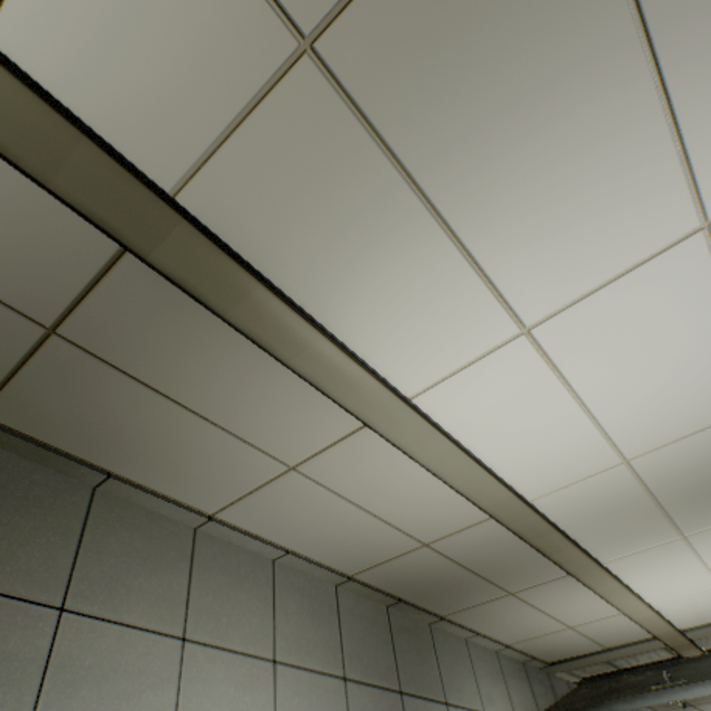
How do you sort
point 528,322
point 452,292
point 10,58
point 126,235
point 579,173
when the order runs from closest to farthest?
point 10,58
point 126,235
point 579,173
point 452,292
point 528,322

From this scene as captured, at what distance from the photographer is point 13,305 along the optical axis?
4.24 feet

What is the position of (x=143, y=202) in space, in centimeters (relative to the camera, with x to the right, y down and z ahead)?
(-48, -34, 112)

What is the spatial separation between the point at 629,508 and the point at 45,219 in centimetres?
268

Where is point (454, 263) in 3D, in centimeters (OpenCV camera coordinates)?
(26, -24, 140)

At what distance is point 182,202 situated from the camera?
118 cm

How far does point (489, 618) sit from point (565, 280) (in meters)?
2.83

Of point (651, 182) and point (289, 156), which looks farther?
point (651, 182)

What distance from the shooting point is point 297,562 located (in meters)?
2.48

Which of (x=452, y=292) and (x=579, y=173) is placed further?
(x=452, y=292)

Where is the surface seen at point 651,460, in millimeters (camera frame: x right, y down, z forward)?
(1239, 456, 2208)

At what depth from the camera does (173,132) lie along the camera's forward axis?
1.08 m

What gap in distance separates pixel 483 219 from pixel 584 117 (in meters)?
0.28

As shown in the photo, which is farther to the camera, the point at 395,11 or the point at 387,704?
the point at 387,704

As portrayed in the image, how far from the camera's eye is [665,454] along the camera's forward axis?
2187 millimetres

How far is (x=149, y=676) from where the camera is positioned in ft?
5.27

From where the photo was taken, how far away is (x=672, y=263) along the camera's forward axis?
1.51m

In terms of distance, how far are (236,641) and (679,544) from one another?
2.44m

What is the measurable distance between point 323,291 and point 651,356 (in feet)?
3.73

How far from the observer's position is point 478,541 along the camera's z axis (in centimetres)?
257

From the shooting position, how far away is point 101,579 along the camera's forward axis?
166cm

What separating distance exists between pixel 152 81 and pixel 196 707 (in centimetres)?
197

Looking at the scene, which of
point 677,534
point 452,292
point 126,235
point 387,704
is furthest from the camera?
point 677,534
